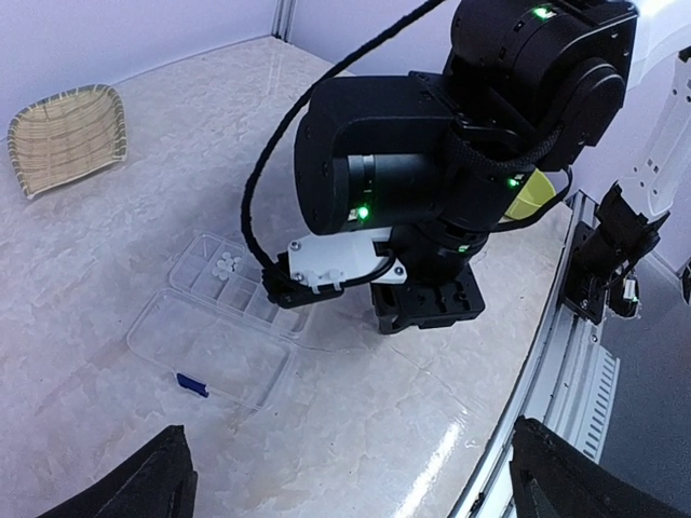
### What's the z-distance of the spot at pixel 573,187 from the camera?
62.7cm

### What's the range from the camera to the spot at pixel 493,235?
46.8cm

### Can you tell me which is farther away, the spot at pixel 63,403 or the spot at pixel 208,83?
The spot at pixel 208,83

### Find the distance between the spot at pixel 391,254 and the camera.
24.1cm

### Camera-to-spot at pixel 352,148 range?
14.2cm

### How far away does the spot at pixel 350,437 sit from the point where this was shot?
27.6cm

